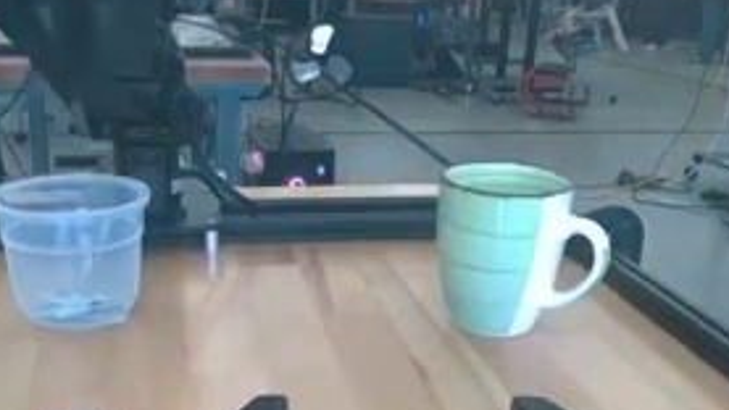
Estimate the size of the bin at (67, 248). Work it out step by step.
Actual size: about 8.8 cm
Edges: (6, 256), (140, 246)
Apparent size = sqrt((140 - 6)^2 + (256 - 246)^2) = 134 px
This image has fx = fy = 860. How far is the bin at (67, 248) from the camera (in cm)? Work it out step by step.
Distance = focal length * actual size / apparent size = 860 * 8.8 / 134 = 56.5 cm
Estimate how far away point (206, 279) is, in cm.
68.1
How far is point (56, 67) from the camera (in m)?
0.51
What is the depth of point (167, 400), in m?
0.50
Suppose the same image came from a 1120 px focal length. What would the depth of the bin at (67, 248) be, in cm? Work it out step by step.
Distance = focal length * actual size / apparent size = 1120 * 8.8 / 134 = 73.6 cm
